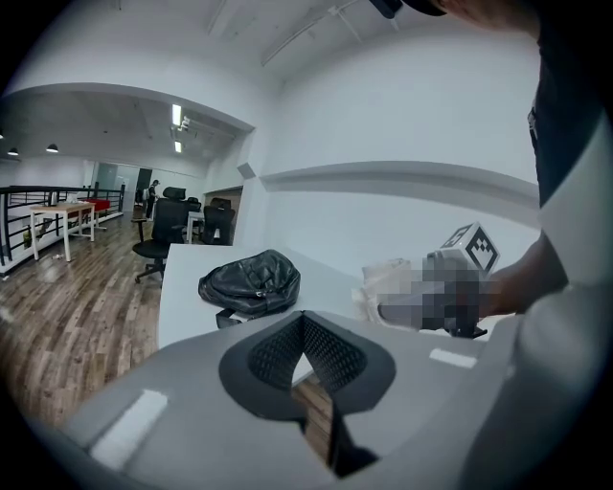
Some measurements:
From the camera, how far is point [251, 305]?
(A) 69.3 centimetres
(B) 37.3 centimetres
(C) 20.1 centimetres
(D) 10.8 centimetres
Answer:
(B)
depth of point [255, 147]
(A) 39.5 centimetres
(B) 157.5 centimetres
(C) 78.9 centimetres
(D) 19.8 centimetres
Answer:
(B)
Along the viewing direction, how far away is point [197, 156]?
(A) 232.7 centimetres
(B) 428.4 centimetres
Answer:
(B)
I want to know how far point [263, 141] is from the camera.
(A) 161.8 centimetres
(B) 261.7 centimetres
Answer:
(A)
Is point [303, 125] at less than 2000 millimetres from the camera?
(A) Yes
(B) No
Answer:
(A)
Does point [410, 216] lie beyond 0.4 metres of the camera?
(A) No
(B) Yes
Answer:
(B)
